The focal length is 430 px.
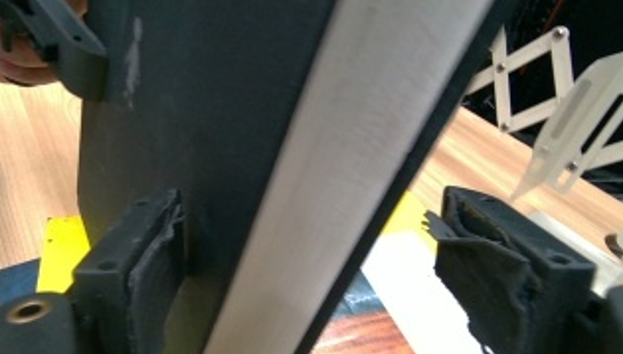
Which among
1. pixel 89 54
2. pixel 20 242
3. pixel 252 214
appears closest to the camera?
pixel 252 214

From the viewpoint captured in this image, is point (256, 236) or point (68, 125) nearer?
point (256, 236)

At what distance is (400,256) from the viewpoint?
0.241m

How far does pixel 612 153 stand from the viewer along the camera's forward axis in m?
0.396

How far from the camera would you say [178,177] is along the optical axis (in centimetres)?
11.2

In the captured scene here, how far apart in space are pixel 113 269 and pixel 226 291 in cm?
3.7

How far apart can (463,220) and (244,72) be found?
5.4 cm

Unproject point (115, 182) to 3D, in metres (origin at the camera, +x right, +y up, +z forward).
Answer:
(-0.076, -0.002, 0.161)

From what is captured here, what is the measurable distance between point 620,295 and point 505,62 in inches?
17.25

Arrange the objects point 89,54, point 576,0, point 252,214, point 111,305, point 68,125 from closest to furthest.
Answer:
point 111,305 → point 252,214 → point 89,54 → point 68,125 → point 576,0

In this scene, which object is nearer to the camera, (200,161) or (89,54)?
(200,161)

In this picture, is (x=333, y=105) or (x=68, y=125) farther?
(x=68, y=125)

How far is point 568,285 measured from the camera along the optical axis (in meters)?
0.068

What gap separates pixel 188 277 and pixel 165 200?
2.0 cm

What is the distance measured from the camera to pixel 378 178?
8.6cm

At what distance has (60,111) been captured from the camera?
1.276ft

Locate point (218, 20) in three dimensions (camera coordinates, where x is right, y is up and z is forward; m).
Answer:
(-0.020, 0.034, 0.092)

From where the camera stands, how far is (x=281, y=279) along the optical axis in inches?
3.76

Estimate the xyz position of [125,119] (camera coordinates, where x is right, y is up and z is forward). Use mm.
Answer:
(-66, 20, 148)

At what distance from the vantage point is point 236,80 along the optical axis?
8.7 cm

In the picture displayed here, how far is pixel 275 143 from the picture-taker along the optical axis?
0.254 ft

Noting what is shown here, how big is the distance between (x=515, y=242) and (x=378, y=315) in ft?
0.448

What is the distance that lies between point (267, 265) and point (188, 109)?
44 millimetres
